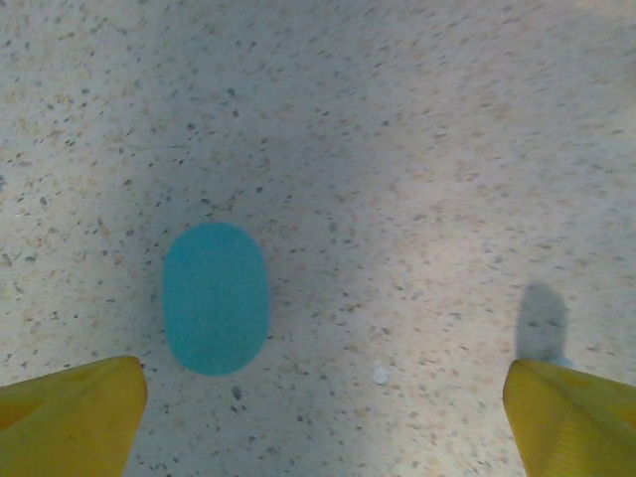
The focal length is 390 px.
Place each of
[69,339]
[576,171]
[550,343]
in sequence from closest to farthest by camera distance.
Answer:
[69,339]
[550,343]
[576,171]

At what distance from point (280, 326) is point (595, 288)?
0.536 feet

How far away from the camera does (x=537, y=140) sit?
211 mm

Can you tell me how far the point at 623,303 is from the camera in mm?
199

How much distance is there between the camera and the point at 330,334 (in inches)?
6.93

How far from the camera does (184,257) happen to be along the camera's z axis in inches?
5.93

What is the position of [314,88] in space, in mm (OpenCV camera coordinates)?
(-2, -77, 199)

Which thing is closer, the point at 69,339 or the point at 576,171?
the point at 69,339

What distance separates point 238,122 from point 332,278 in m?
0.09

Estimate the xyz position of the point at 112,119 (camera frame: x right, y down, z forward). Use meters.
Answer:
(-0.097, -0.056, 0.181)

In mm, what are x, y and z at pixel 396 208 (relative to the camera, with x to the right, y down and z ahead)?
(39, -15, 192)

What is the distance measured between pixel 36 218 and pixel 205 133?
3.27 inches

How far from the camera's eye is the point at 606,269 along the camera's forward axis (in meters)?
0.20

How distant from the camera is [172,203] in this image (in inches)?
7.00

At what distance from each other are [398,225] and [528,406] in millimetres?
115

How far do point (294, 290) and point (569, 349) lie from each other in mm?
140

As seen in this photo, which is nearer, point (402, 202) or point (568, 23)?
point (402, 202)

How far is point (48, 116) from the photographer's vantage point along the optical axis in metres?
0.18

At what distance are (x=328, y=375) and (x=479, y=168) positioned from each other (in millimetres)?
130

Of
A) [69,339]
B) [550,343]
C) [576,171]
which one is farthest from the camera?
[576,171]

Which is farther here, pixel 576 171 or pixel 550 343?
pixel 576 171

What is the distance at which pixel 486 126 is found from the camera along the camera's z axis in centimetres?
20.8

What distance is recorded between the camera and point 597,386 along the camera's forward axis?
0.07 metres
